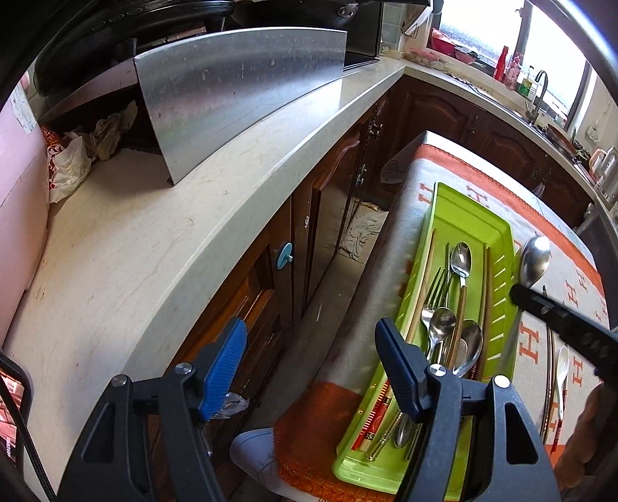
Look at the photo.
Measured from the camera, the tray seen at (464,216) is 9.7 inches away.
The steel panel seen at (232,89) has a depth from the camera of 5.2 inches.
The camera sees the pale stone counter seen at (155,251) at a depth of 4.1 inches.
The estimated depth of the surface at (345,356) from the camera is 7.1 inches.
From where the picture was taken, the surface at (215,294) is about 7.1 inches away.
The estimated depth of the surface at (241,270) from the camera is 8.2 inches.
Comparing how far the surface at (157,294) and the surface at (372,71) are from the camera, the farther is the surface at (372,71).
